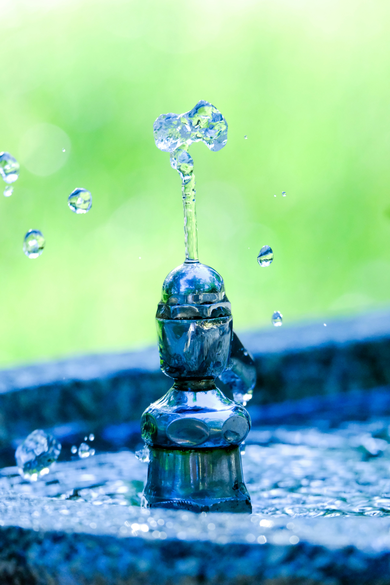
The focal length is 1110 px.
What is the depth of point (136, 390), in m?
0.490
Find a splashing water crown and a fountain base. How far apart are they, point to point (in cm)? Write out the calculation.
Splashing water crown: pixel (181, 159), depth: about 35.2 cm
Fountain base: pixel (197, 480), depth: about 31.4 cm
Offset in the image plane: about 9.6 cm
Depth offset = 35.2 - 31.4 = 3.8 cm
Distance = sqrt(offset in the image plane^2 + depth offset^2) = sqrt(9.6^2 + 3.8^2) = 10.3 cm
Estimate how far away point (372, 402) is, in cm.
52.7
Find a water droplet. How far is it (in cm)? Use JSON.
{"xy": [37, 454], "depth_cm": 40.6}
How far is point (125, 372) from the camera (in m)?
0.489
